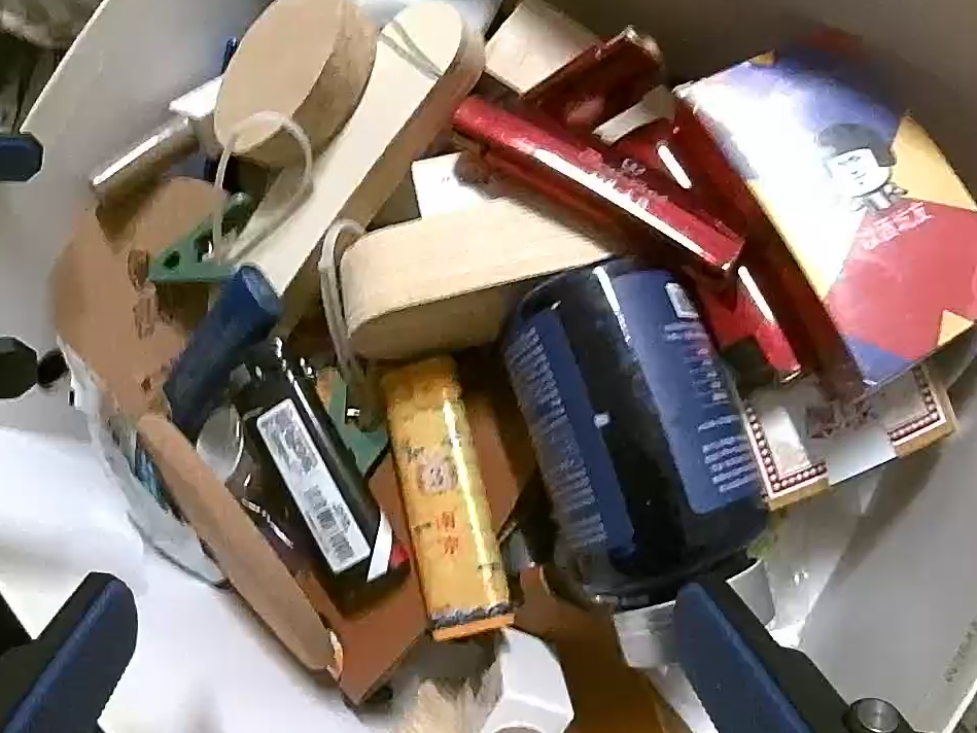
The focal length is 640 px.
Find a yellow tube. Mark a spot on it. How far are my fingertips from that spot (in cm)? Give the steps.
Where the fingertips would meet: pixel (414, 573), depth ≈ 12.9 cm
Yellow tube: pixel (444, 503), depth ≈ 16.9 cm
Forward = object depth - fingertip depth = 16.9 - 12.9 = 4.0 cm
Right of the fingertips ≈ 0.8 cm
Down from the fingertips ≈ -0.8 cm
Total distance = sqrt(forward^2 + right^2 + down^2) = sqrt(4.0^2 + 0.8^2 + (-0.8)^2) = 4.2 cm
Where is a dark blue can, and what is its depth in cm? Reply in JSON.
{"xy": [619, 431], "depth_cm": 12.8}
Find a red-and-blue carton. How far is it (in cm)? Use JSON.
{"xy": [886, 205], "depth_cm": 11.3}
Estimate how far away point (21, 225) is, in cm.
20.6
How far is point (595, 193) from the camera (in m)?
0.142
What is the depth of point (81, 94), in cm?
19.8
